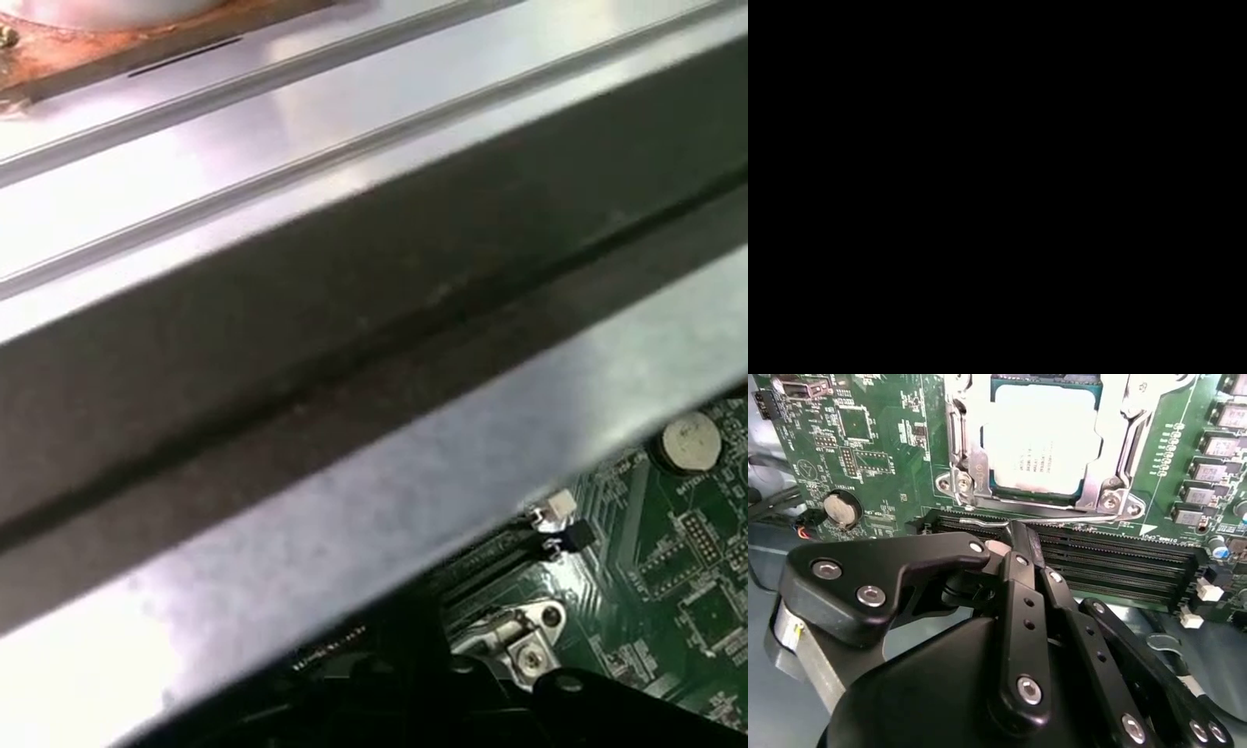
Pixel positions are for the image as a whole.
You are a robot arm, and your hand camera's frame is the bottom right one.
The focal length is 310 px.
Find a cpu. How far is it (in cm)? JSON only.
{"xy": [1040, 440], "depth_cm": 12.9}
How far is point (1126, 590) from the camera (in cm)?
17.4
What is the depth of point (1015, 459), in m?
0.137
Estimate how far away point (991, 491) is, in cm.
15.1
